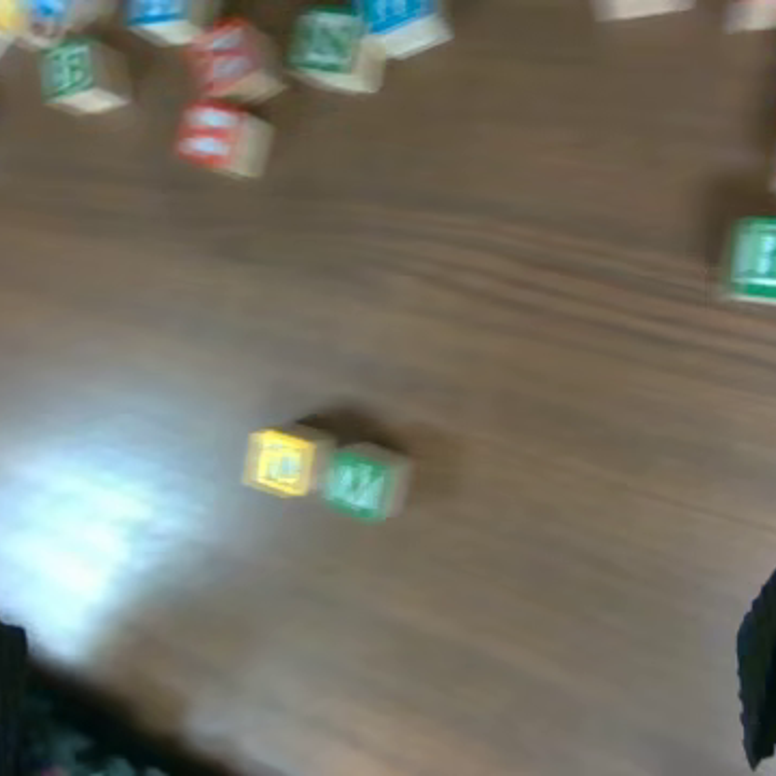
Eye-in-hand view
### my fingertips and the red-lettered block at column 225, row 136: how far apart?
32.6 centimetres

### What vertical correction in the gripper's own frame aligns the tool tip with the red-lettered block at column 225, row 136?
up by 3.8 centimetres

